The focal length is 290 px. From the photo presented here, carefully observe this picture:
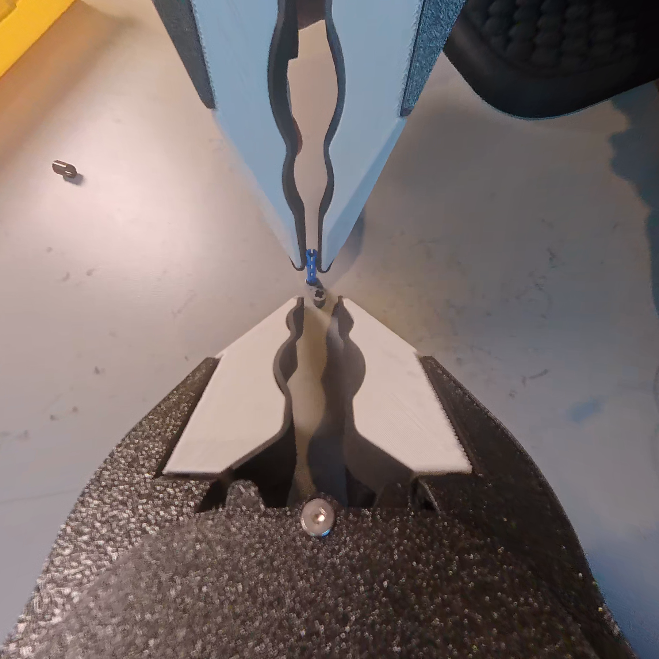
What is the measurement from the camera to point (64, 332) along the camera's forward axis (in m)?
0.148

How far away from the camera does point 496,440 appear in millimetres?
71

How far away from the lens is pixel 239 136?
99mm

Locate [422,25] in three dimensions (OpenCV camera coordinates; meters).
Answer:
(0.025, -0.083, 0.081)

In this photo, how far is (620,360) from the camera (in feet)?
0.507

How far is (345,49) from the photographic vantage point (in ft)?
0.278

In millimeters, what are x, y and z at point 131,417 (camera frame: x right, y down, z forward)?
(-95, 42, 139)

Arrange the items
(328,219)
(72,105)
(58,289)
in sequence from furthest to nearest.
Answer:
1. (72,105)
2. (58,289)
3. (328,219)

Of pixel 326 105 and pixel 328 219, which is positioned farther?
pixel 326 105

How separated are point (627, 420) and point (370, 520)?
170mm

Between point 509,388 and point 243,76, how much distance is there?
169mm

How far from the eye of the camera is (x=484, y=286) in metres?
0.163

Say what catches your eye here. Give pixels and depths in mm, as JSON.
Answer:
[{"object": "yellow bin", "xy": [14, 29], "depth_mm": 179}, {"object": "blue pin", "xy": [311, 264], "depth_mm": 137}]

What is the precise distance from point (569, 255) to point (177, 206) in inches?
8.92

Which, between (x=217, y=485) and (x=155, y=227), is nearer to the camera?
(x=217, y=485)

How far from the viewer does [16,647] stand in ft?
0.132

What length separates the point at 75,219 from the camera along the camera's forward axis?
165mm

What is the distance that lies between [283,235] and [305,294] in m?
0.040
